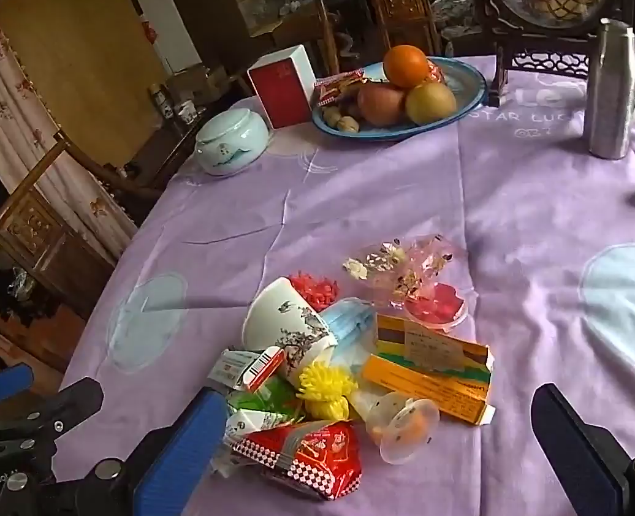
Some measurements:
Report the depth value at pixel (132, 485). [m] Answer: approximately 0.067 m
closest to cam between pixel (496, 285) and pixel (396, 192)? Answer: pixel (496, 285)
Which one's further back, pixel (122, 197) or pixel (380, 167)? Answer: pixel (122, 197)
